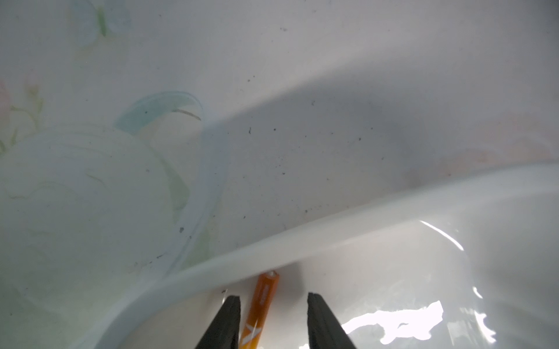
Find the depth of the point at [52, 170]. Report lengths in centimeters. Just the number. 12.6
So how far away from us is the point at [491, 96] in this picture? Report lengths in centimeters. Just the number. 9.2
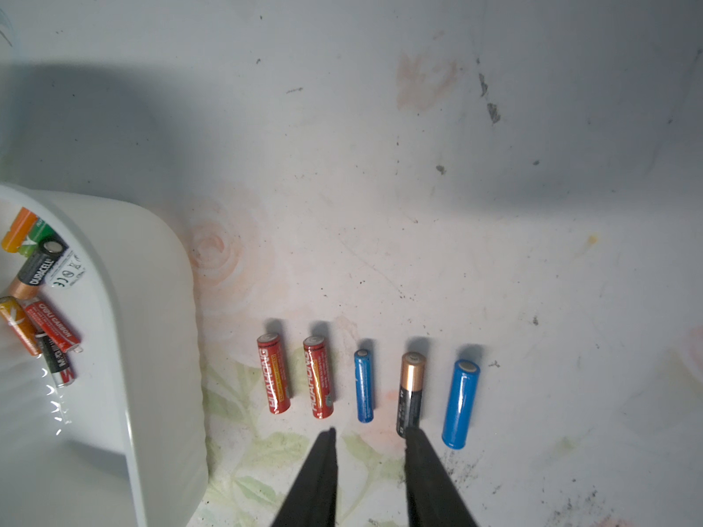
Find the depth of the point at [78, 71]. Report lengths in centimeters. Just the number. 17.8
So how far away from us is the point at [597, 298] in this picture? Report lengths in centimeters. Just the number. 14.9
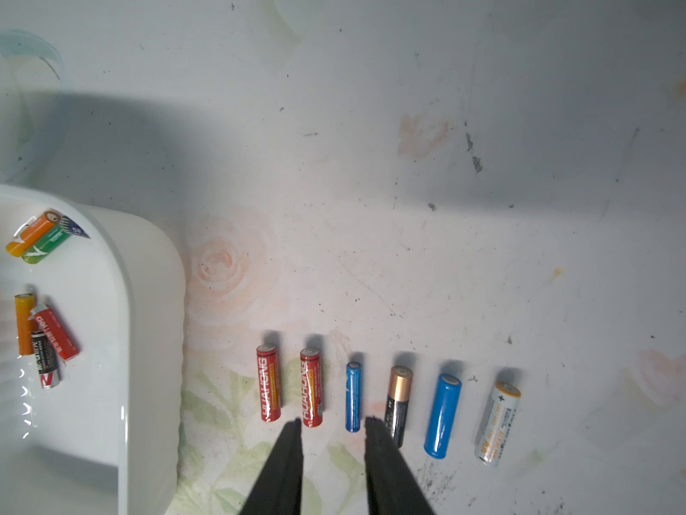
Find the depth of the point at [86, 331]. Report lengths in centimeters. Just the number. 20.5
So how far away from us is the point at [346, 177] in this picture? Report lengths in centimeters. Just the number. 18.0
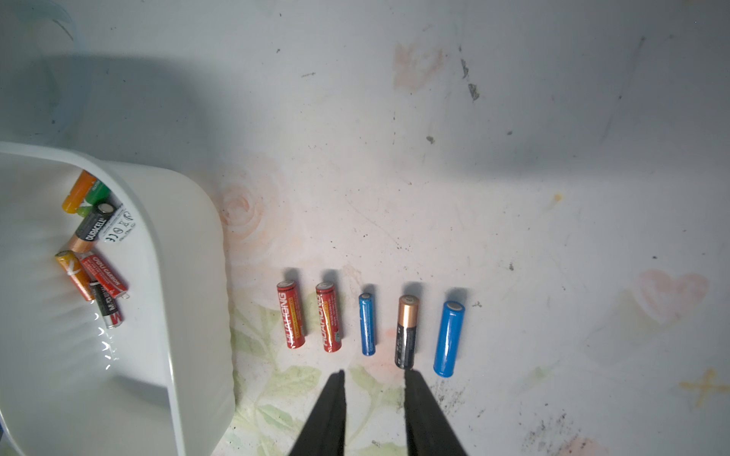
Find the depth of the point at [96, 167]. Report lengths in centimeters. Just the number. 12.9
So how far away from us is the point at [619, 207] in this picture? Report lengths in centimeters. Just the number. 14.7
